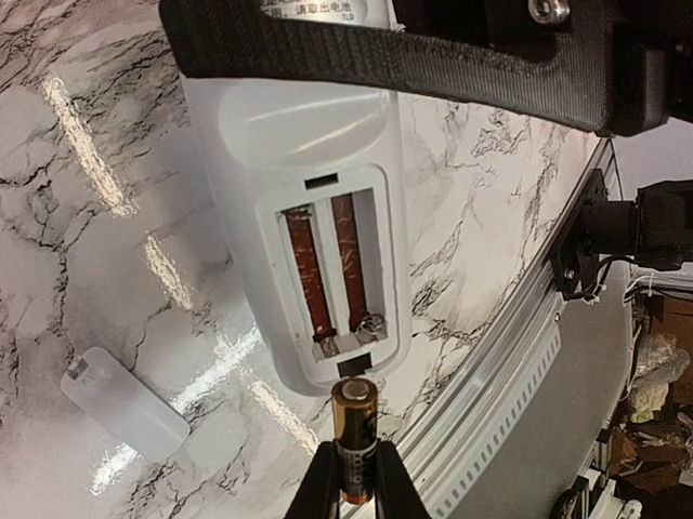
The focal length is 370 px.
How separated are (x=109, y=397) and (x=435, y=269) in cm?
19.4

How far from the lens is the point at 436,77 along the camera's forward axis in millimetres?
53

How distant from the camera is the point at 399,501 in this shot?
0.063 m

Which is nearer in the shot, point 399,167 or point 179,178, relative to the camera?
point 399,167

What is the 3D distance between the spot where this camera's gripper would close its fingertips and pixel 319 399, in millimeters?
96

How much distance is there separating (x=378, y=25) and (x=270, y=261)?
2.10 inches

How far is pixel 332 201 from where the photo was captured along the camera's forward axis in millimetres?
82

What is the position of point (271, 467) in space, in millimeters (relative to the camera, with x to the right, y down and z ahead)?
(-43, 106, 171)

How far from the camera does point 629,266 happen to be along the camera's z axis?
0.544 m

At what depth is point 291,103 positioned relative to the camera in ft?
0.199

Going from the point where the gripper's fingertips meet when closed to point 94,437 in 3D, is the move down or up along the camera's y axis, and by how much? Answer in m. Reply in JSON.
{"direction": "down", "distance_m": 0.021}

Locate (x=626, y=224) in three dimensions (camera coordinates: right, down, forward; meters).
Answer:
(0.288, -0.045, 0.310)

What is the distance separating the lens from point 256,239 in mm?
74

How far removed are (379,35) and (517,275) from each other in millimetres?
278

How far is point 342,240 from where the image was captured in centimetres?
9.0

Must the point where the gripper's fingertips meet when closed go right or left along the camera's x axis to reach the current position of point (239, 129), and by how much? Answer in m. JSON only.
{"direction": "left", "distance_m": 0.022}

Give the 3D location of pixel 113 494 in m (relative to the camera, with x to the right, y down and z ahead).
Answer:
(-0.112, 0.106, 0.122)

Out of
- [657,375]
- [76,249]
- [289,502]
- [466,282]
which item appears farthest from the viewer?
[657,375]

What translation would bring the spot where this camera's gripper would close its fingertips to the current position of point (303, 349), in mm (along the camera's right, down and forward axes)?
(-14, -31, 1)

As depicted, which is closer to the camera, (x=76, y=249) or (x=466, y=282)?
(x=76, y=249)

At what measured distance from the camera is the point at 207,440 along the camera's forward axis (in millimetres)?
151

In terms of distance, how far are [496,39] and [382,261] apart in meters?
0.057

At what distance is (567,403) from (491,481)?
17.8cm

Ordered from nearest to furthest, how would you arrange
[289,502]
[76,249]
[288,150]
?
[288,150] → [76,249] → [289,502]

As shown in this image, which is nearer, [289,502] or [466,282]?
[289,502]

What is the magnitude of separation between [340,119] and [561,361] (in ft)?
1.349

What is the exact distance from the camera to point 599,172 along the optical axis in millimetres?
398
